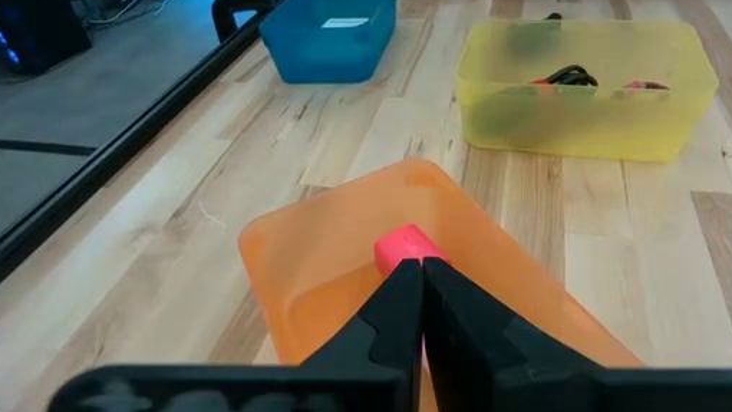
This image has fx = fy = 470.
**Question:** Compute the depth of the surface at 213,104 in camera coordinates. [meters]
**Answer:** 0.53 meters

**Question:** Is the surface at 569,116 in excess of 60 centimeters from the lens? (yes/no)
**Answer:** no

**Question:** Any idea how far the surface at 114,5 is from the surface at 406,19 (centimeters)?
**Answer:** 407 centimeters

